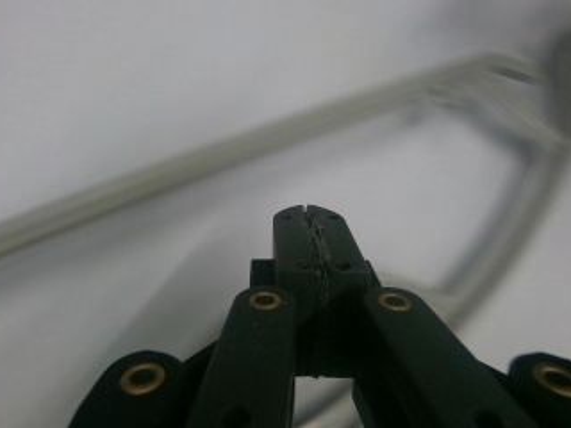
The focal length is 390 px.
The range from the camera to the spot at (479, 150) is 18.8 cm.
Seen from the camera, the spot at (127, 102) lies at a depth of 16.2 cm.
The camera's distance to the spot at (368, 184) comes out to 16.7 cm.
